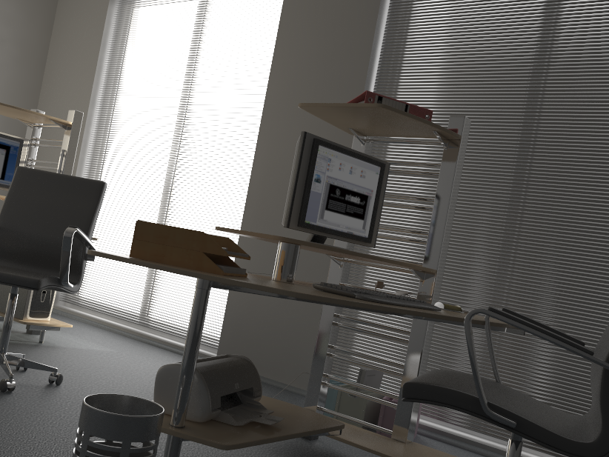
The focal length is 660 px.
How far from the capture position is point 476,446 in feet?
11.4

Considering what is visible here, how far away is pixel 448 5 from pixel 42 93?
4.03 metres

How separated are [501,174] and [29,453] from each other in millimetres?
2750

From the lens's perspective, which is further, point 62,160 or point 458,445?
point 62,160

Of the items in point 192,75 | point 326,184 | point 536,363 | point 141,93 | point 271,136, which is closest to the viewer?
point 326,184

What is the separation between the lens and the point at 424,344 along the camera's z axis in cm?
282

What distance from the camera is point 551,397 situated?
11.1ft

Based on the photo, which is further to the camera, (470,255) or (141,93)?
(141,93)

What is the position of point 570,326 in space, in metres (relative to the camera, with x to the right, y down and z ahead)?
(1.36, 0.50, 3.38)

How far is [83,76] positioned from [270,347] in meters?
3.22

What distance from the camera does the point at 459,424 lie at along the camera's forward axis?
361 centimetres

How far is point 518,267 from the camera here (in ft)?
11.7

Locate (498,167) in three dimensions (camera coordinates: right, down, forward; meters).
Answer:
(1.08, -0.34, 3.72)

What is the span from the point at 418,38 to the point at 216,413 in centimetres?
292

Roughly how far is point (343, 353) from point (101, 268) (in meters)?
2.44

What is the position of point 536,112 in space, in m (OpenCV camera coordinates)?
(1.26, -0.63, 3.64)

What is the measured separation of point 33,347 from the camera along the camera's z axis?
3996 millimetres

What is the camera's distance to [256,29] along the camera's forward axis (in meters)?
4.93

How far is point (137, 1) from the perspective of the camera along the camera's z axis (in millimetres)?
5756

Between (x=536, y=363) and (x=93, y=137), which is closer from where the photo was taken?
(x=536, y=363)

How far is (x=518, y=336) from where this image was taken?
3512 millimetres

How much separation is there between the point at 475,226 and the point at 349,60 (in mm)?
1392

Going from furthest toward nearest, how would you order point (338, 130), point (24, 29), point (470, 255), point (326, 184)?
point (24, 29) → point (338, 130) → point (470, 255) → point (326, 184)
